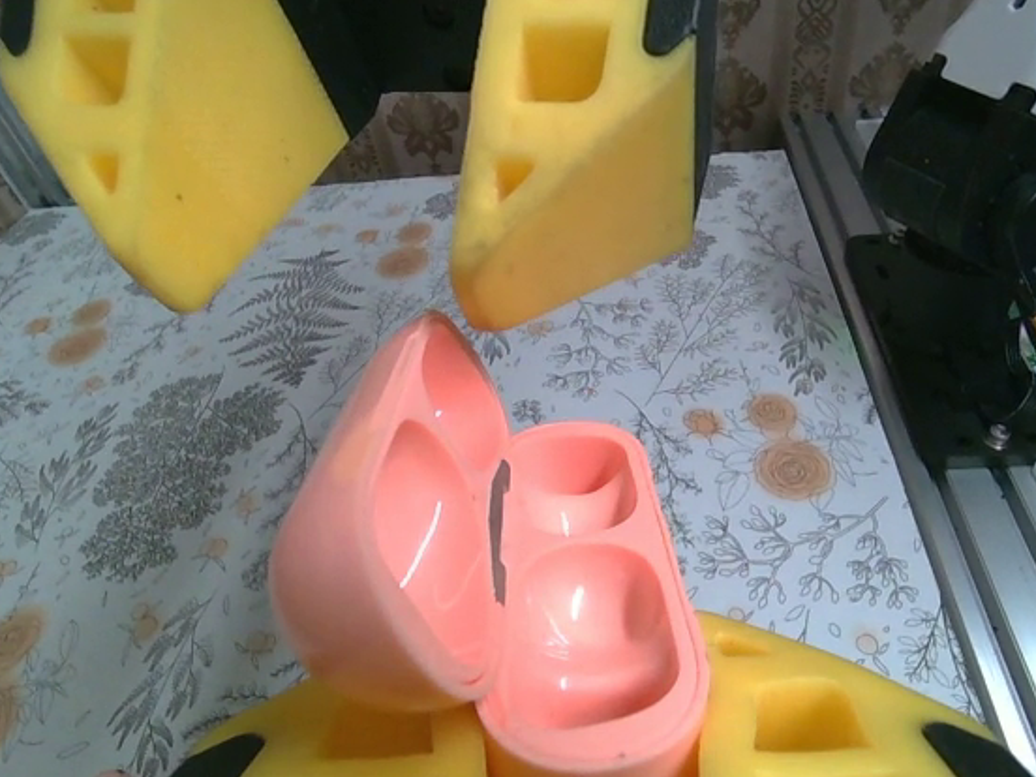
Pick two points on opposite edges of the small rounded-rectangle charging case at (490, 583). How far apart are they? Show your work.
Real span ≈ 3.9 cm
Opposite edges: (310, 470), (702, 717)
Span in pixels = √((702 − 310)² + (717 − 470)²) = 463 px
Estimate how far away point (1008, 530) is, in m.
0.339
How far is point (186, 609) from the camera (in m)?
0.353
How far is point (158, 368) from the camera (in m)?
0.493
